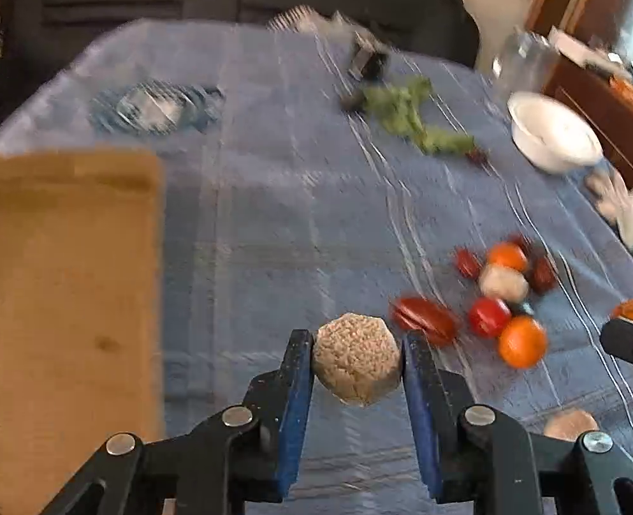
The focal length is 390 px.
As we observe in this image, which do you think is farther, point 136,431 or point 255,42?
point 255,42

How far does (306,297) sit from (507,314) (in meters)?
0.142

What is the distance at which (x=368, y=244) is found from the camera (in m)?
0.310

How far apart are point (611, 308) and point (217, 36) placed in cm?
67.4

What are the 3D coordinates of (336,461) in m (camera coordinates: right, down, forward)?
(0.009, 0.111, 0.192)

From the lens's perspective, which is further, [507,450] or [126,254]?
[126,254]

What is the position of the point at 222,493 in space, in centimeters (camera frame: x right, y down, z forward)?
(-1.8, 4.3, 6.1)

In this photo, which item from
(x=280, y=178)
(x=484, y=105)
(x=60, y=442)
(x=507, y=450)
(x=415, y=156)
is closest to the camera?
(x=507, y=450)

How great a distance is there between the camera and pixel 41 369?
0.601 feet

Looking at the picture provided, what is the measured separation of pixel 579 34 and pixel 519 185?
1.018m

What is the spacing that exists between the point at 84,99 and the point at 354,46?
1.255 ft

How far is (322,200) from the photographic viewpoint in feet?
1.079

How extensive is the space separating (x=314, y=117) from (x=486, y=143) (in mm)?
234

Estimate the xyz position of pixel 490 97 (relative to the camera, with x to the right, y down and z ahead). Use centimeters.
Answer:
(29.1, -27.1, 57.7)

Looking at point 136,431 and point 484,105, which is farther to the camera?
point 484,105

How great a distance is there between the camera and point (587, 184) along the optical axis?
46.1 cm

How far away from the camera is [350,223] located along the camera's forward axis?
32.1 centimetres

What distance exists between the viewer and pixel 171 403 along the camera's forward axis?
0.647 ft

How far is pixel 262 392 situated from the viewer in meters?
0.095

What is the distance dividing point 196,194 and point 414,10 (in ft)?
4.185

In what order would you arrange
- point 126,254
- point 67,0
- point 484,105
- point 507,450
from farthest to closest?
1. point 67,0
2. point 484,105
3. point 126,254
4. point 507,450

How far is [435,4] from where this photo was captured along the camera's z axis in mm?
1158

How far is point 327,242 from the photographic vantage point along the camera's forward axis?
0.304 metres
